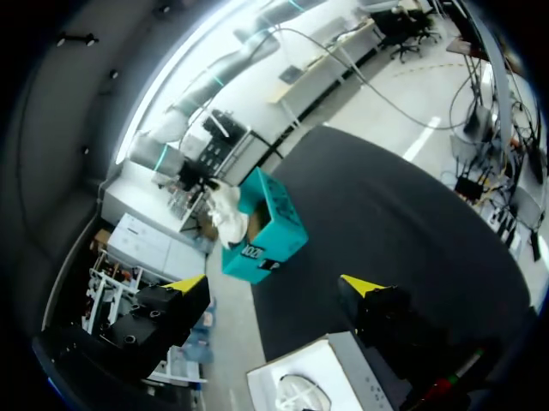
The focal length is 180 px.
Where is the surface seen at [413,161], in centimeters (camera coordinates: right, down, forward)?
(113.1, -39.9, 112.6)

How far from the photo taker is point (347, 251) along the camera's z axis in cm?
44.9

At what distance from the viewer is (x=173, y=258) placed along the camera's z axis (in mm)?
2732

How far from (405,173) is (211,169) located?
2.857 metres

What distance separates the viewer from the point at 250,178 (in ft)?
2.761

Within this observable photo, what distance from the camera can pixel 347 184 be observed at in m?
0.561

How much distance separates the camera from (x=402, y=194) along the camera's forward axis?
389mm

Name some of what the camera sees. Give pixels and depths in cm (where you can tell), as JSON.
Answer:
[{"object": "white sneaker", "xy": [226, 210], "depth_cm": 51.9}, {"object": "teal shoebox", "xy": [262, 228]}]

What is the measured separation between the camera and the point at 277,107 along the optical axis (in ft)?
9.029

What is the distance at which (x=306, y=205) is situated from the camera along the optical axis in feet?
2.216

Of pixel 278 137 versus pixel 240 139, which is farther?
pixel 278 137

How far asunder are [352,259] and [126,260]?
10.304 ft

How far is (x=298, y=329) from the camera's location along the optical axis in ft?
1.407

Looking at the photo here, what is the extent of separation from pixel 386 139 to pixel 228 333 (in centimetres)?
273.4

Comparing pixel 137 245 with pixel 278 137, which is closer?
pixel 137 245

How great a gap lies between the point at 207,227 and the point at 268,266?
2.908 meters

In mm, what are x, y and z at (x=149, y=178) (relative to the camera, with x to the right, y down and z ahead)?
(-2518, -638, 2986)

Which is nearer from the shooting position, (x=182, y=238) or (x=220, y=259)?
(x=220, y=259)
